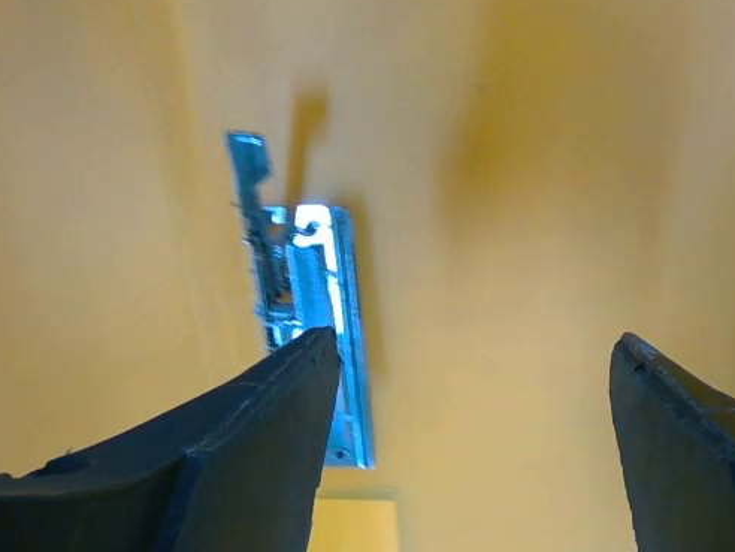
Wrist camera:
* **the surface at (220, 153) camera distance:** 0.204 m
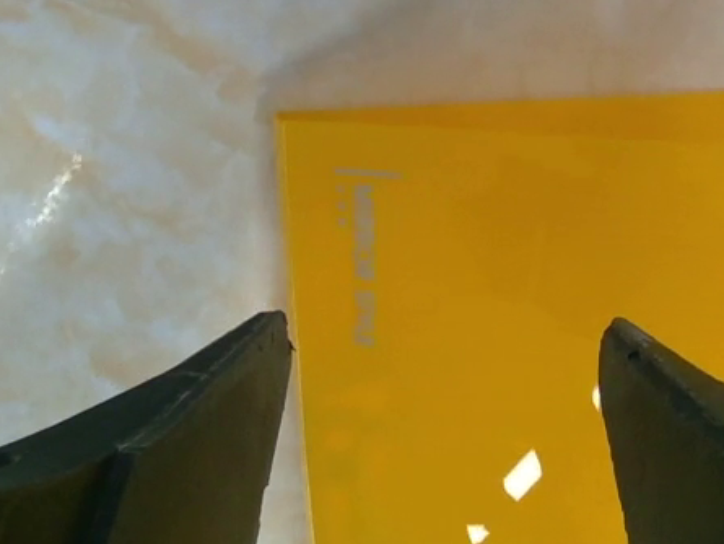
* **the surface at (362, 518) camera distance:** 0.322 m
